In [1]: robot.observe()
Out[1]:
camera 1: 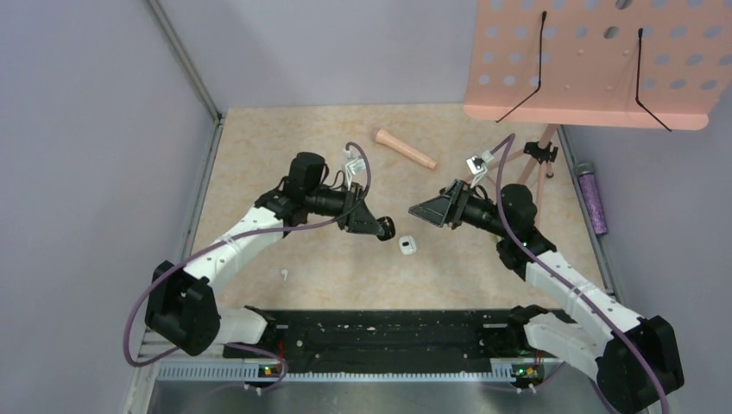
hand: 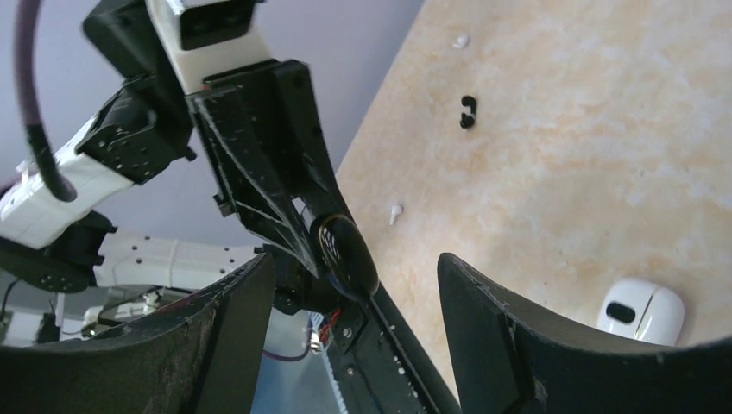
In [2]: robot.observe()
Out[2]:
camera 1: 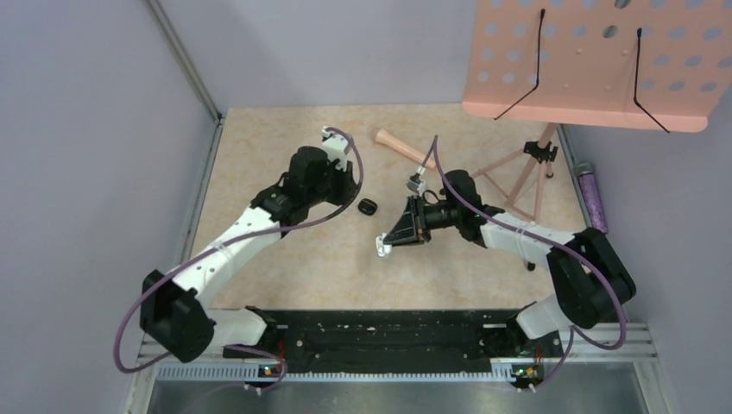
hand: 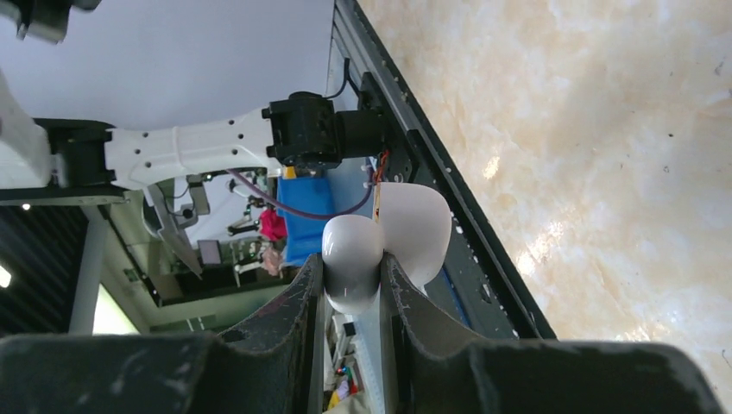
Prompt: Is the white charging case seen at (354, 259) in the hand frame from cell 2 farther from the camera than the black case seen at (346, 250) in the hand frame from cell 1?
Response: No

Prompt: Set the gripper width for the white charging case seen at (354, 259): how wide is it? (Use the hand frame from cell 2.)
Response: ~1.9 centimeters

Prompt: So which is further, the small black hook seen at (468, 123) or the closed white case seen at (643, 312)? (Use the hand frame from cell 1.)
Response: The small black hook

